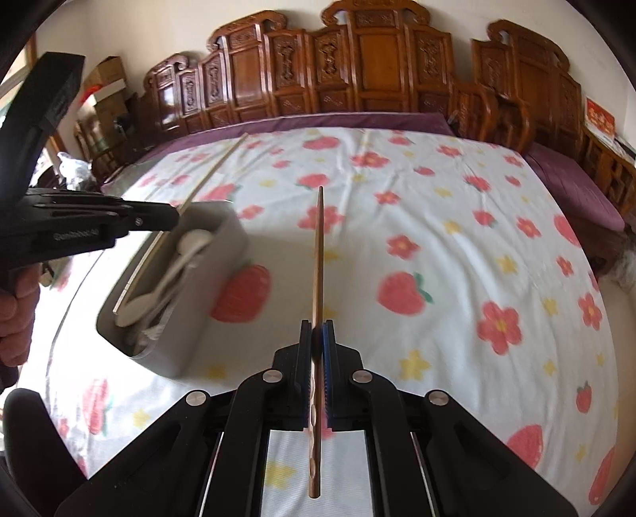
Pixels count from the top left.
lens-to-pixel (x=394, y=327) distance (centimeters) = 20
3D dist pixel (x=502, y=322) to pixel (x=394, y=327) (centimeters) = 11
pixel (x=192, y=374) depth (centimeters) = 20
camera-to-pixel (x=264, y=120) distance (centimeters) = 107
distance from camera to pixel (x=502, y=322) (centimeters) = 18
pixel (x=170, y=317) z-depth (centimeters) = 18
